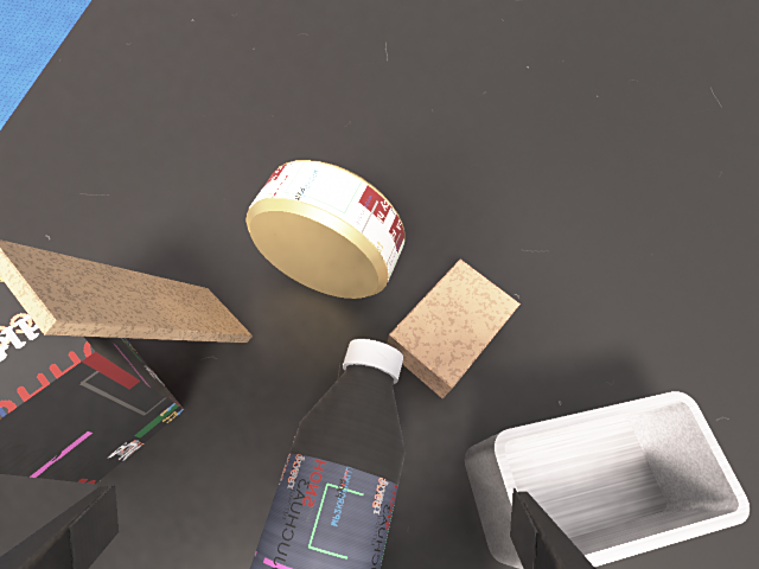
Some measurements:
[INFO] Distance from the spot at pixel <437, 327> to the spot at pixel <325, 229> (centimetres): 8.5
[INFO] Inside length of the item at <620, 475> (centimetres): 9.6
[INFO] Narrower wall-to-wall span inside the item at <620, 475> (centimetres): 4.8
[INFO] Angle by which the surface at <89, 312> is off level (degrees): 64
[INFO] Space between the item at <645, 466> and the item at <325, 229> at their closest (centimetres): 9.4
